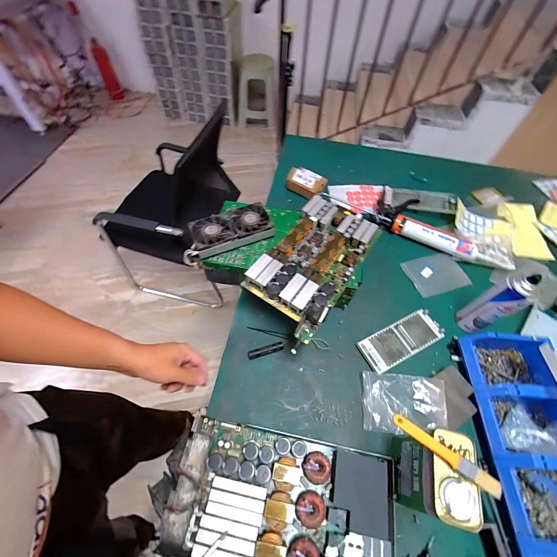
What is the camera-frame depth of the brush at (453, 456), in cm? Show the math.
Edge pixels: (392, 416), (502, 493)
Actual size across the view ≈ 19.9 cm
Size in the image = √((502 − 392)² + (493 − 416)²) = 134 px
Focal length ≈ 270 px
Depth = focal length × actual size / size in the image = 270 × 19.9 / 134 = 40.1 cm
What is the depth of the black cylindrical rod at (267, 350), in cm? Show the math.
Edge pixels: (247, 356), (283, 345)
Actual size across the view ≈ 9.1 cm
Size in the image = √((283 − 247)² + (356 − 345)²) = 38 px
Depth = focal length × actual size / size in the image = 270 × 9.1 / 38 = 64.7 cm
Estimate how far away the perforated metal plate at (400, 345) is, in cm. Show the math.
Edge pixels: (365, 360), (434, 320)
Actual size across the view ≈ 19.6 cm
Size in the image = √((434 − 365)² + (360 − 320)²) = 80 px
Depth = focal length × actual size / size in the image = 270 × 19.6 / 80 = 66.2 cm
